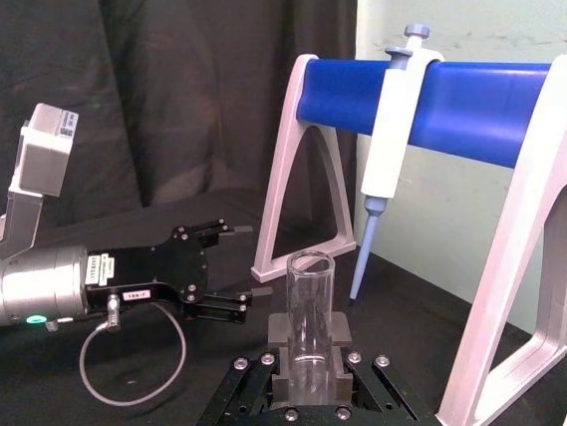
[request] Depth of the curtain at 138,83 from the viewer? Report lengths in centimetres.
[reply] The camera is 68.5 centimeters from the curtain at 138,83.
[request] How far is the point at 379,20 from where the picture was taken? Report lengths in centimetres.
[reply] Close to 79.4 centimeters.
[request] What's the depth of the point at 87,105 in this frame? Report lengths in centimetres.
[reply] Approximately 65.0 centimeters.
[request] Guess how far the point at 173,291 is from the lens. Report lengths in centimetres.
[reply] The point at 173,291 sits about 32.2 centimeters away.
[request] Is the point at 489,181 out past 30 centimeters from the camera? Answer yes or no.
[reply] Yes.
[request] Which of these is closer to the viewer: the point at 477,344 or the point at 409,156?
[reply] The point at 477,344 is closest.
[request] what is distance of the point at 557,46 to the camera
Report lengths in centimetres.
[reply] Approximately 56.4 centimeters.
